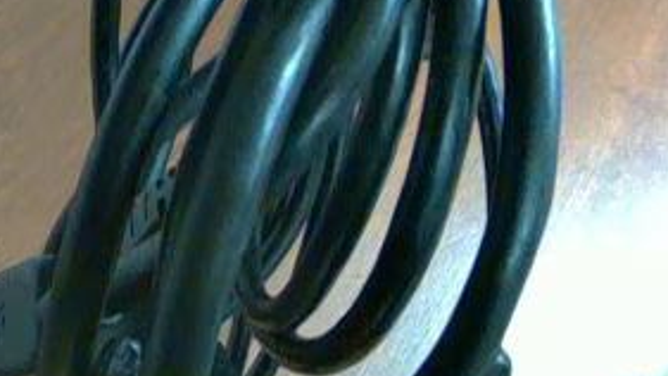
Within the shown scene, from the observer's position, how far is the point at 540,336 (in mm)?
436

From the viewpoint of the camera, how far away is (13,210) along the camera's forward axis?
1.230ft

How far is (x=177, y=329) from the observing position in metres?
0.074

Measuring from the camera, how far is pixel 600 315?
0.456 m

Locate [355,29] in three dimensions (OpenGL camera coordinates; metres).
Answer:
(0.002, 0.016, -0.081)

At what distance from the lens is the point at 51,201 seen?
15.16 inches

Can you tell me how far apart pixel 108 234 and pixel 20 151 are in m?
0.341

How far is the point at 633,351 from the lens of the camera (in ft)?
1.478

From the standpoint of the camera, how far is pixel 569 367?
43.2 cm

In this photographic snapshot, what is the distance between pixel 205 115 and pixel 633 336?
421mm

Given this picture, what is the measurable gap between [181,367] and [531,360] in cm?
37.5

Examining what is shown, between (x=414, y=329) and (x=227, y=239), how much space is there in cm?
34.7

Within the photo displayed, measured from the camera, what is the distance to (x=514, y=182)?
9.2cm

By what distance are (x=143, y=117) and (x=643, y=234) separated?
45.8 cm

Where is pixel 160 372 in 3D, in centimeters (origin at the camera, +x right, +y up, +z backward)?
(-1.7, -1.8, -7.4)

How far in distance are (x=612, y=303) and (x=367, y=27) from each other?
0.415m

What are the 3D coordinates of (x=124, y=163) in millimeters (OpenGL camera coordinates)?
(-24, 3, -85)

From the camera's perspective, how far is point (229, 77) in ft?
0.256
